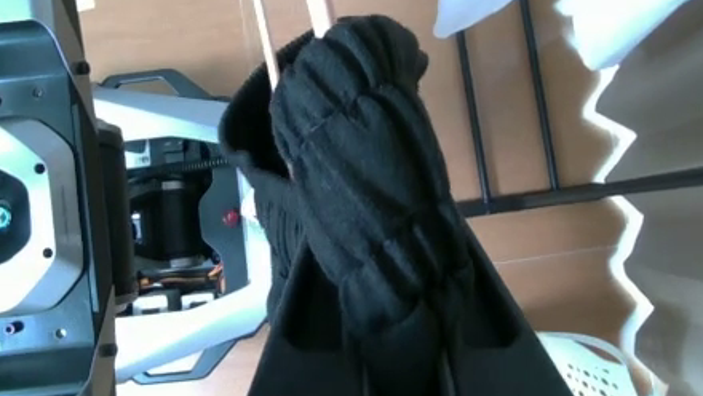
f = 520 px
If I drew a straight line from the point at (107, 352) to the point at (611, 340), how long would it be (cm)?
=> 116.2 cm
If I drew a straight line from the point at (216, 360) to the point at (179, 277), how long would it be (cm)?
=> 19.3 cm
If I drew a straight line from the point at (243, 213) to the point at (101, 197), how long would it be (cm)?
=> 54.7 cm
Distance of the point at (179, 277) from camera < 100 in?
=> yep
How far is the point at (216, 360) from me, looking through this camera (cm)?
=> 106.6 cm
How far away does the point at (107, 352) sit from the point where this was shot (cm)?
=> 39.9 cm
